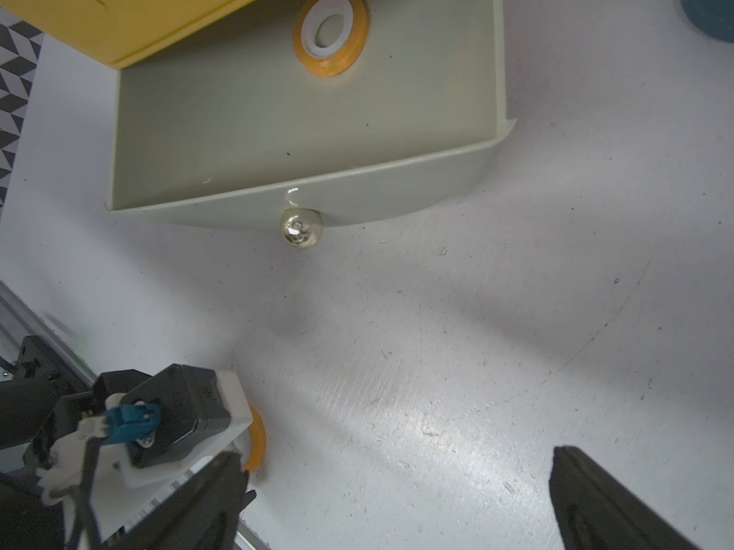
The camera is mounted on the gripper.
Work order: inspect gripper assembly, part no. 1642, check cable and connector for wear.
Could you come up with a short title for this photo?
A Robot's Workspace from Above
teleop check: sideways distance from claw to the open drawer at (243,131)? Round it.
Left: 0.10 m
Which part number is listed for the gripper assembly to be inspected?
The gripper assembly is listed as part no. 1642.
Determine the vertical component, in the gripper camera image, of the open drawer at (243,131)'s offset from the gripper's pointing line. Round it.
Up: 0.07 m
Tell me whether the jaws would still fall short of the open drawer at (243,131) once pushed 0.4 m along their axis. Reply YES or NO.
NO
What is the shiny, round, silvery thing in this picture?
It is a knob for pulling something open.
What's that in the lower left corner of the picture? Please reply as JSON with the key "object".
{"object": "part of a robot arm or gripper, with black and white parts and a blue connector"}
